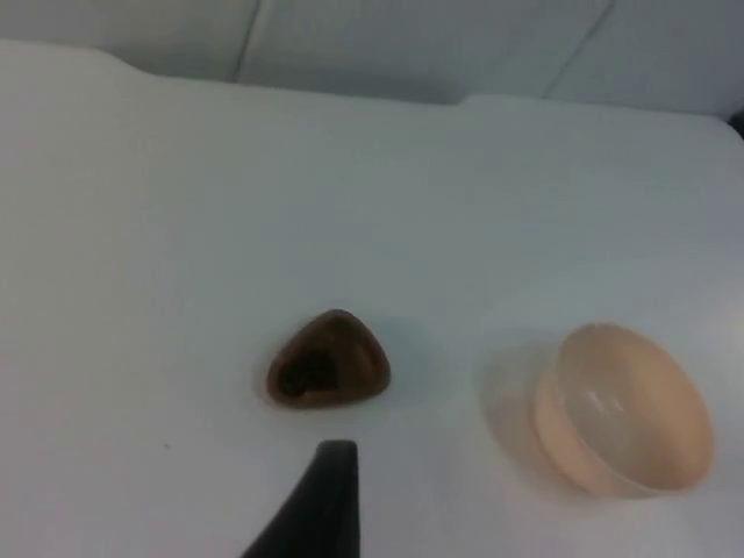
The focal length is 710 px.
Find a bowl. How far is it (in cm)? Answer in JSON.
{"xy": [621, 415], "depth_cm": 60.6}
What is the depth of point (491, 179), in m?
0.756
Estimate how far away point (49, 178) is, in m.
0.536
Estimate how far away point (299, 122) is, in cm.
69.0
